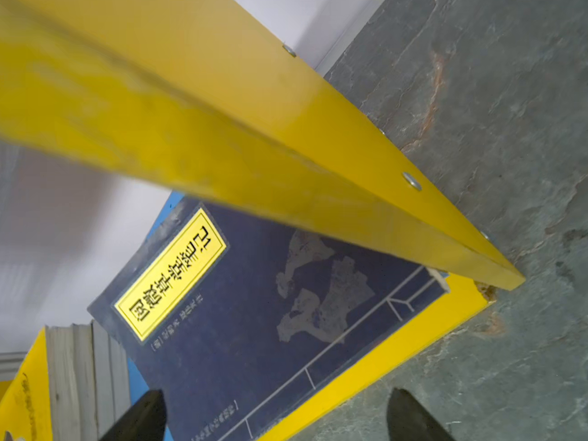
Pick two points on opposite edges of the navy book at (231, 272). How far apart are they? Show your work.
Real size ≈ 13.0 cm
Opposite edges: (178, 204), (321, 387)
Size in pixels = sqrt((321 - 178)^2 + (387 - 204)^2) = 232 px
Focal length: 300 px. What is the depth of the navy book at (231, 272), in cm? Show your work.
Depth = focal length * real size / size in pixels = 300 * 13.0 / 232 = 16.8 cm
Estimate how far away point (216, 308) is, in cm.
17.8
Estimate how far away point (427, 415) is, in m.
0.079
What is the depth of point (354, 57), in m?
0.341
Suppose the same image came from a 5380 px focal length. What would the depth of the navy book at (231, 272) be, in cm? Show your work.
Depth = focal length * real size / size in pixels = 5380 * 13.0 / 232 = 301.5 cm
